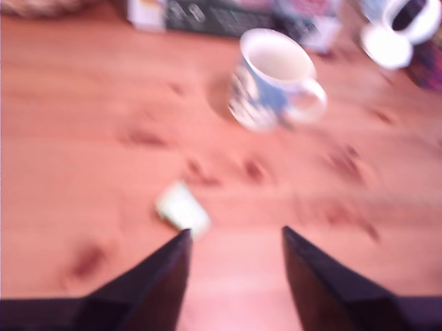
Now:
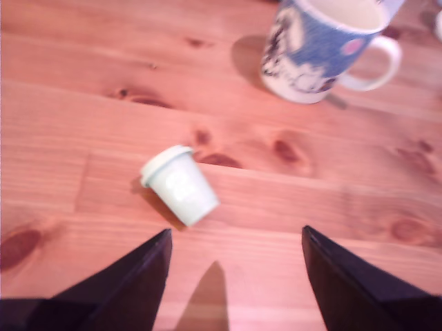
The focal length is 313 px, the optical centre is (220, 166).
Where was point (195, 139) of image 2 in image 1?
[189, 168]
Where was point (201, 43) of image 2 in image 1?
[180, 87]
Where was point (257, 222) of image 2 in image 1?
[238, 224]
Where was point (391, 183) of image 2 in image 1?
[327, 184]
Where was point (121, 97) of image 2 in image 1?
[131, 142]
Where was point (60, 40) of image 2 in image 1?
[76, 100]
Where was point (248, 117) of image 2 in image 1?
[224, 146]
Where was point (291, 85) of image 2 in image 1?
[251, 118]
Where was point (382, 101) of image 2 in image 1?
[321, 120]
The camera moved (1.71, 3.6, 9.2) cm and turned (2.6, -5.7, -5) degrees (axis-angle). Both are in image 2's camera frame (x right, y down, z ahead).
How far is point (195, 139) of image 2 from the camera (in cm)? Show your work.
In image 1: (189, 168)
Lens distortion: small
Corrected for the turn = (189, 168) rotated by (-2.6, 5.7, 5) degrees = (220, 181)
Shift in y = 181 − 139 = 42 px
Pixels from centre = 181 − 166 = 15 px
Depth = (focal length × move down − pixels from centre × move ahead) ÷ shift = (313 × 3.6 − 15 × 9.2) ÷ 42 = (1126.8 − 138) ÷ 42 = 988.8 ÷ 42 = 23.5 cm
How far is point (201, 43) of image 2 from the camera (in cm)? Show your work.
In image 1: (180, 87)
Lens distortion: small
Corrected for the turn = (180, 87) rotated by (-2.6, 5.7, 5) degrees = (218, 101)
Shift in y = 101 − 43 = 58 px
Pixels from centre = 101 − 166 = -65 px
Depth = (focal length × move down − pixels from centre × move ahead) ÷ shift = (313 × 3.6 − (-65) × 9.2) ÷ 58 = (1126.8 − (-598)) ÷ 58 = 1724.8 ÷ 58 = 29.7 cm
